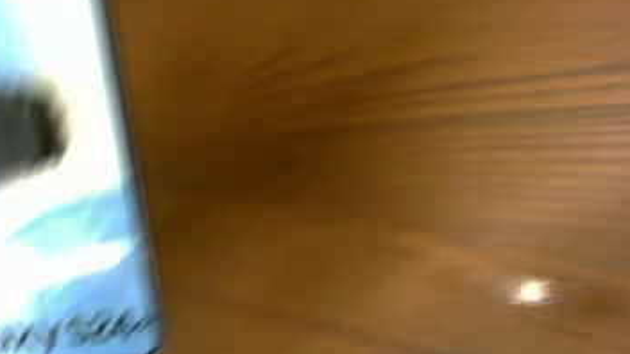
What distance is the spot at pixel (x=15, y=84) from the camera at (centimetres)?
The camera is 16.7 centimetres from the spot at pixel (x=15, y=84).
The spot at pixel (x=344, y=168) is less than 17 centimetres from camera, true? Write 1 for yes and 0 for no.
0
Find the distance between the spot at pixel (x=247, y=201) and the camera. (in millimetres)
Somewhere near 447 millimetres.
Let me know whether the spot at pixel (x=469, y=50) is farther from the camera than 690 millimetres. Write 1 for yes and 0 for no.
0
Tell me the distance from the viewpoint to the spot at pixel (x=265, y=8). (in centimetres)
Close to 45.6 centimetres.
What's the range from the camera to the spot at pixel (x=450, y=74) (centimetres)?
Roughly 37.9 centimetres from the viewpoint.
